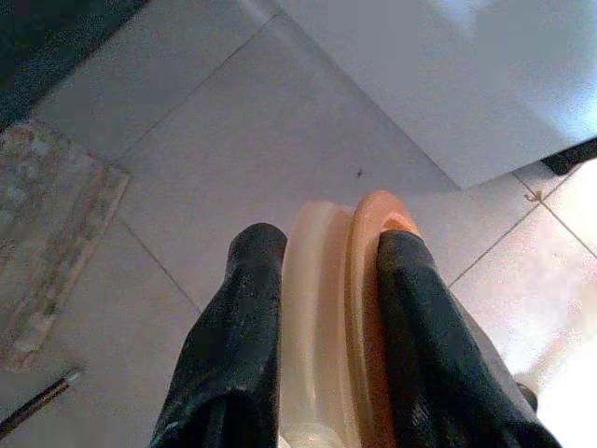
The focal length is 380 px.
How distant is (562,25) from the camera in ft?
0.942

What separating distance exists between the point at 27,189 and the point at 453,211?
812mm

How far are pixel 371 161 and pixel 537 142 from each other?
0.296m

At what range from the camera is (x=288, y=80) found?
2.347ft

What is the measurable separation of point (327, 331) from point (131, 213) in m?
0.733

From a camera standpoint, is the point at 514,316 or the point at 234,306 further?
the point at 514,316

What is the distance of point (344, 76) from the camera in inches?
27.73

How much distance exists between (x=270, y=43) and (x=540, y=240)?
0.613m

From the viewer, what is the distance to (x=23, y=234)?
0.733 meters

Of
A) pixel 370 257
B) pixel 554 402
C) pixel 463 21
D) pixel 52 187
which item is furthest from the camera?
pixel 52 187

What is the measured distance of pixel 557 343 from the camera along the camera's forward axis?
0.645 metres

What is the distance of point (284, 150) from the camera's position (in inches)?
27.76

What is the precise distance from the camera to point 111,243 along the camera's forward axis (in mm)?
727

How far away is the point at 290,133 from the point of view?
706mm

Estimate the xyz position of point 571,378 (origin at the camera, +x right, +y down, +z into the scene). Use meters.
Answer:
(0.459, 0.259, 0.636)

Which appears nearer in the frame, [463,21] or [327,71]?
[463,21]

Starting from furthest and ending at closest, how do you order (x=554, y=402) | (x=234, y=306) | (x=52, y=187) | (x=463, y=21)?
1. (x=52, y=187)
2. (x=554, y=402)
3. (x=463, y=21)
4. (x=234, y=306)

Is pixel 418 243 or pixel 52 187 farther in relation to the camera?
pixel 52 187

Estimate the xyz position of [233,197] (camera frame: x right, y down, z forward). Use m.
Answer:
(-0.123, -0.050, 0.709)

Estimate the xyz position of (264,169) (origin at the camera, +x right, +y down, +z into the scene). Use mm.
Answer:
(-65, -102, 707)

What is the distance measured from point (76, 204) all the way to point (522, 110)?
754mm

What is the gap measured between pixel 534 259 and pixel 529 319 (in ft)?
0.347

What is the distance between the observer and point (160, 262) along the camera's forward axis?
0.717 m
